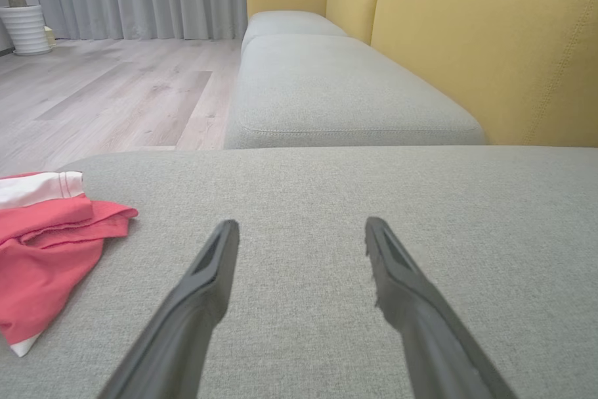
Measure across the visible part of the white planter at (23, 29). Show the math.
Physical size ≈ 27.7 cm
Endpoints: (9, 33), (43, 25)
Apparent size = √((43 - 9)² + (33 - 25)²) = 35 px
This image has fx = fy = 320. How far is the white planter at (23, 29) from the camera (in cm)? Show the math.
Depth = focal length × physical size / apparent size = 320 × 27.7 / 35 = 253.3 cm
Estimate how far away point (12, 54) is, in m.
2.620
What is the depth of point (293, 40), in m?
1.268
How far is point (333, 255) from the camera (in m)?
0.279
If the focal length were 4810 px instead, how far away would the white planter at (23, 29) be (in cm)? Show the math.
Depth = focal length × physical size / apparent size = 4810 × 27.7 / 35 = 3806.8 cm
